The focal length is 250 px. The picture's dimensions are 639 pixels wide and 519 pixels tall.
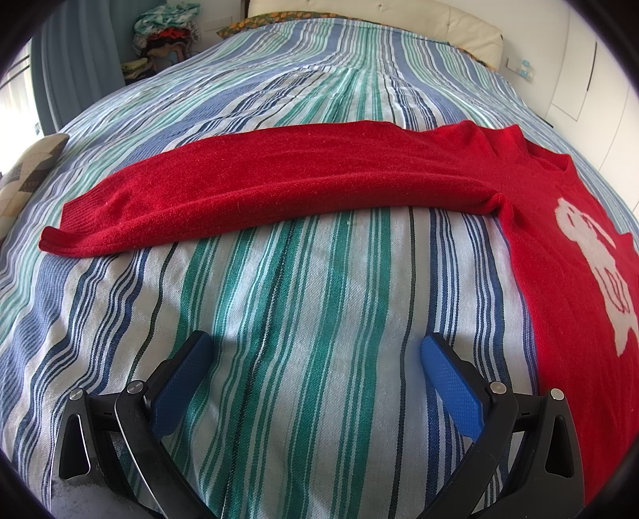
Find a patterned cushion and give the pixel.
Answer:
(28, 171)

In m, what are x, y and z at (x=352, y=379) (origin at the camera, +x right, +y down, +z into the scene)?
(0.013, 0.041, 0.080)

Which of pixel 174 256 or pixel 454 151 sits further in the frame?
pixel 454 151

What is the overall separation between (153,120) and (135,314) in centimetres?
30.4

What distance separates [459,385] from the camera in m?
0.062

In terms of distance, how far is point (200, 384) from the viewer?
3.15 inches

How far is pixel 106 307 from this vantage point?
0.296ft

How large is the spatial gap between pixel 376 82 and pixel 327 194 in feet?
1.220

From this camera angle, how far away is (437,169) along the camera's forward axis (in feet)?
0.491

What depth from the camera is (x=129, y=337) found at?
84mm

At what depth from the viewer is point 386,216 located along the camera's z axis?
0.123 meters

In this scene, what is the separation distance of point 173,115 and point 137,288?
266 millimetres

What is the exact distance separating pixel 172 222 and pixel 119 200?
0.223 feet

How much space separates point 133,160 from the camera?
0.162m

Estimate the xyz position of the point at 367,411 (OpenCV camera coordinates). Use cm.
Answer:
(1.8, 5.2, 7.4)

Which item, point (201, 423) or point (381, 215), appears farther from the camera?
point (381, 215)

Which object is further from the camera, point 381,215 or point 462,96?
point 462,96

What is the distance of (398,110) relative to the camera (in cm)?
23.8
